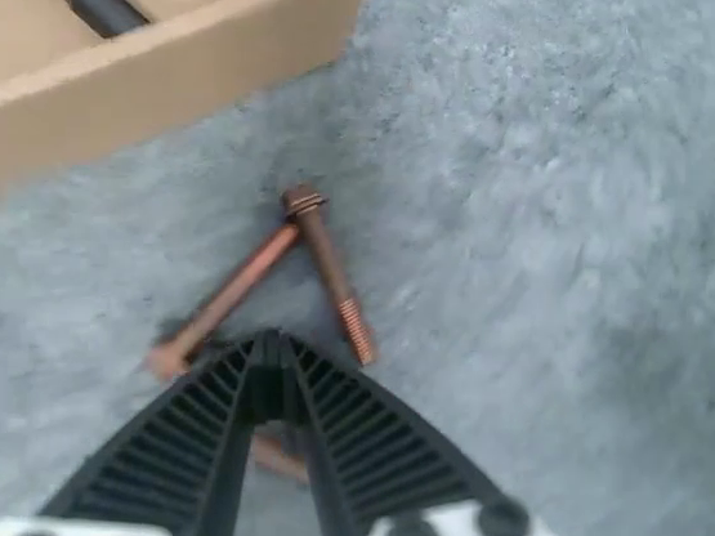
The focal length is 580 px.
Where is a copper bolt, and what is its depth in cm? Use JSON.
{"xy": [169, 357], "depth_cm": 20.6}
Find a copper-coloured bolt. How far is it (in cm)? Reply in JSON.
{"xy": [300, 201], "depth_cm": 22.5}
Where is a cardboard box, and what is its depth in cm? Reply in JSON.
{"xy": [21, 95], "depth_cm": 16.4}
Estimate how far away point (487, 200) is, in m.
0.251
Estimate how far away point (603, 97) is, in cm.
26.7
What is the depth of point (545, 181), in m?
0.256
